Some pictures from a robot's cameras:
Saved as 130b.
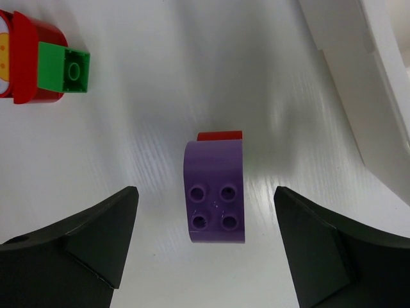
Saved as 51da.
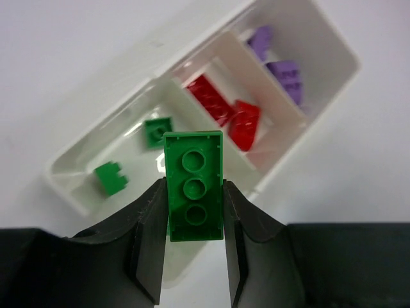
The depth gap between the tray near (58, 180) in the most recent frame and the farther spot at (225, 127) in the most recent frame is 0.12 metres.
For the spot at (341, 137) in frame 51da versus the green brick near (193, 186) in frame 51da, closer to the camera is the green brick near (193, 186) in frame 51da.
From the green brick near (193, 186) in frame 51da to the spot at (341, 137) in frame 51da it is 0.32 metres.
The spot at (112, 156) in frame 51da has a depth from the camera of 0.28 metres.
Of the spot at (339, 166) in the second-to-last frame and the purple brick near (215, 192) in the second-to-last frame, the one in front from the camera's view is the purple brick near (215, 192) in the second-to-last frame.
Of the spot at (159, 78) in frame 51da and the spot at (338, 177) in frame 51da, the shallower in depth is the spot at (159, 78) in frame 51da.
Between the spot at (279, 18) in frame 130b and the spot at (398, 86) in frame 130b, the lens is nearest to the spot at (398, 86) in frame 130b.
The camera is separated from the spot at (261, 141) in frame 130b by 0.20 metres.
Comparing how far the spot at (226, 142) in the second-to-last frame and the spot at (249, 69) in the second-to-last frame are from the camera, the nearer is the spot at (226, 142) in the second-to-last frame.
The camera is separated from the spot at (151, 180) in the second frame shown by 0.29 metres.
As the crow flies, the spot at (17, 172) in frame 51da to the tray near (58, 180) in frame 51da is 0.10 metres.
